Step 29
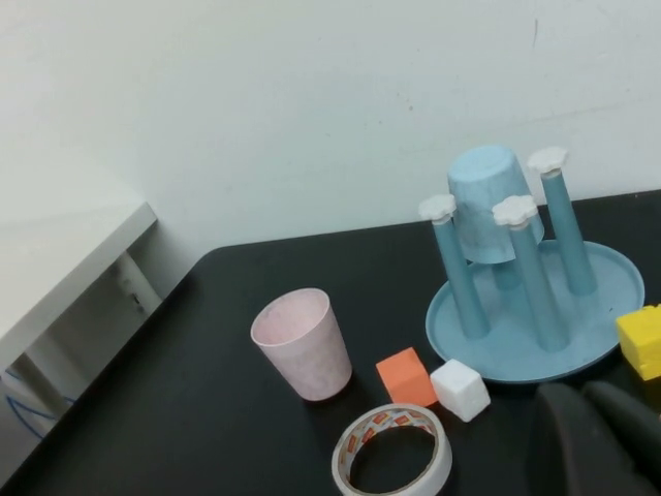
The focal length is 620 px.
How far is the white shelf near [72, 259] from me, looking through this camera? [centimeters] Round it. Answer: Maybe 91 centimetres.
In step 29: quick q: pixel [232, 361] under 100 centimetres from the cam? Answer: Yes
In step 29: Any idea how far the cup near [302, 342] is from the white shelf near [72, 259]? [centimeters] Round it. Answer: Around 53 centimetres.
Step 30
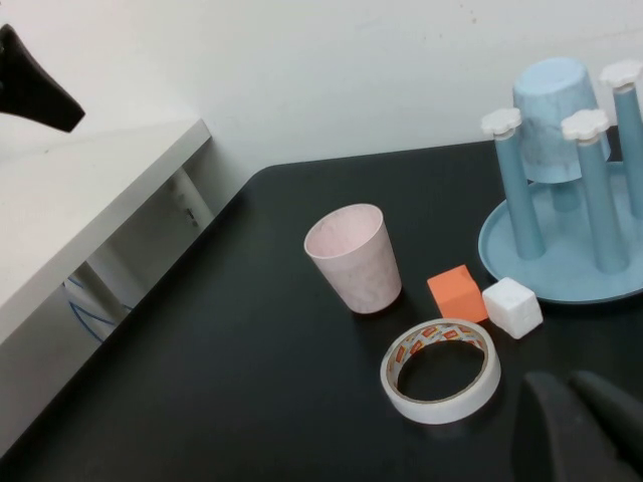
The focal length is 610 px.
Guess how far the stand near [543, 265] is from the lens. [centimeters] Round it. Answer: I'd say 50 centimetres.
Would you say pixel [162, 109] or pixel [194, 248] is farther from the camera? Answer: Pixel [162, 109] is deeper.
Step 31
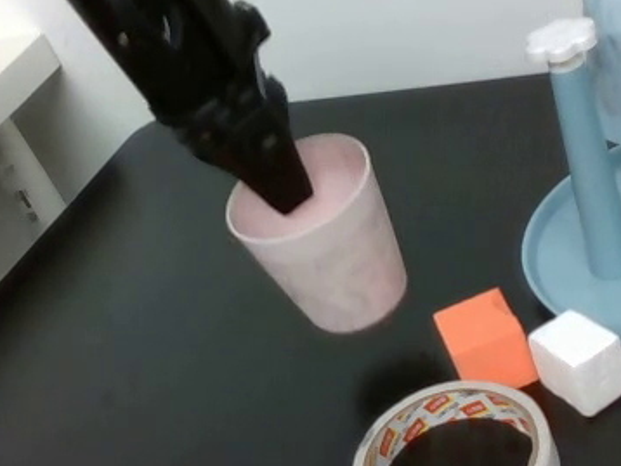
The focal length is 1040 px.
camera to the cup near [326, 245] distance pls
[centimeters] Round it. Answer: It's roughly 49 centimetres from the lens.
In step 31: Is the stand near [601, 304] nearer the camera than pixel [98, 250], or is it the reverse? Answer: The stand near [601, 304] sits closer.
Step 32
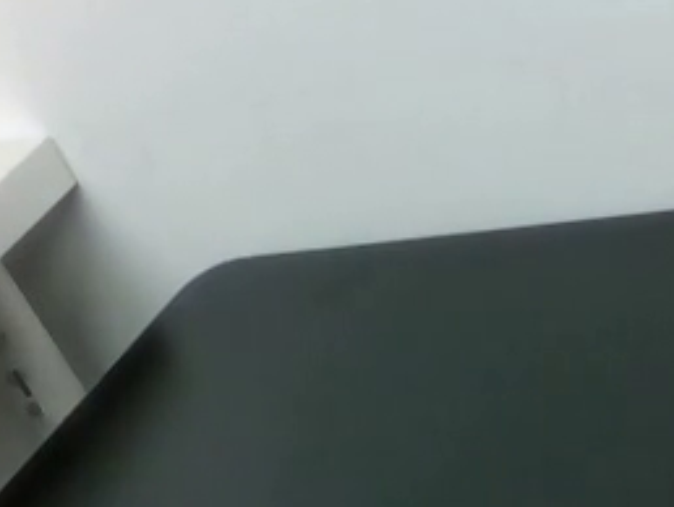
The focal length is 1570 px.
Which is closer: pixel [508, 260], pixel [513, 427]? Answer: Should be pixel [513, 427].
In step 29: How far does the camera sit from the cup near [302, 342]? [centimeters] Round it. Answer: Close to 50 centimetres.
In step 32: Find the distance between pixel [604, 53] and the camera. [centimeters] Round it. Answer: 78 centimetres or so.
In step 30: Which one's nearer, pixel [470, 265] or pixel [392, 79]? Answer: Going with pixel [470, 265].
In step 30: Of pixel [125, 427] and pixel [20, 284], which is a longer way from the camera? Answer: Pixel [20, 284], I'd say.
